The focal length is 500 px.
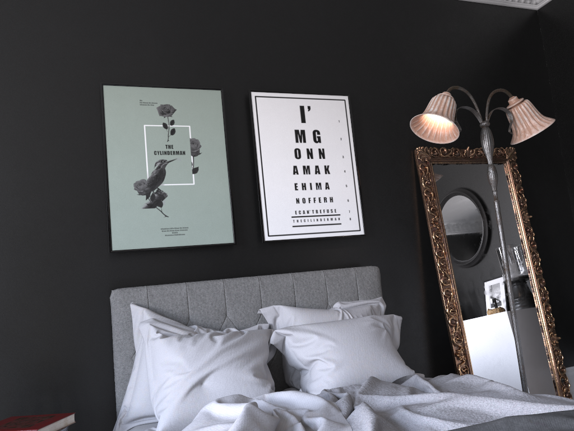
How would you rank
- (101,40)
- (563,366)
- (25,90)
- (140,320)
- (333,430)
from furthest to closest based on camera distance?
(563,366), (101,40), (25,90), (140,320), (333,430)

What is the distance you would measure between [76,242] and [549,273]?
12.1 feet

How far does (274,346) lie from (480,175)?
230 cm

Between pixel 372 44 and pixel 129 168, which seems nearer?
pixel 129 168

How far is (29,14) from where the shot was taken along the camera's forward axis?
3100mm

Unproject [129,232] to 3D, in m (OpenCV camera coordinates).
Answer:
(-0.97, 0.04, 3.06)

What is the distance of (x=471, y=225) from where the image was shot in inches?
154

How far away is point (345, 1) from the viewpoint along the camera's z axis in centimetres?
391

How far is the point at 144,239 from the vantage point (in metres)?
3.08

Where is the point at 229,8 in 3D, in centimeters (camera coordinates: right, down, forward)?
(-41, -156, 357)

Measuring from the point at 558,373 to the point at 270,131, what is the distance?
2848 millimetres

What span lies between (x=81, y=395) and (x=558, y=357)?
3425 mm

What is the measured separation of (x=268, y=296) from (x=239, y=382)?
2.71 ft

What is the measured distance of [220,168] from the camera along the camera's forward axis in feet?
10.9

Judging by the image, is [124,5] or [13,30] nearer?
[13,30]

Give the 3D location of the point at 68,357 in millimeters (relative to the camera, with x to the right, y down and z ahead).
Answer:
(-1269, 765, 2888)

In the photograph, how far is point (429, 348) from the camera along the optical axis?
12.1 ft

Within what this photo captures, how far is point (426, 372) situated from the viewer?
3664 millimetres

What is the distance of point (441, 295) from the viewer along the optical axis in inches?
144

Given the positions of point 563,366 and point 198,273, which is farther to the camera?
point 563,366

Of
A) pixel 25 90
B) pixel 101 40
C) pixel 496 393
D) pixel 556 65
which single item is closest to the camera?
pixel 496 393

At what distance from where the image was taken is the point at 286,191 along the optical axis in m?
3.45

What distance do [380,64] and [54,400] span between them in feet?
10.7
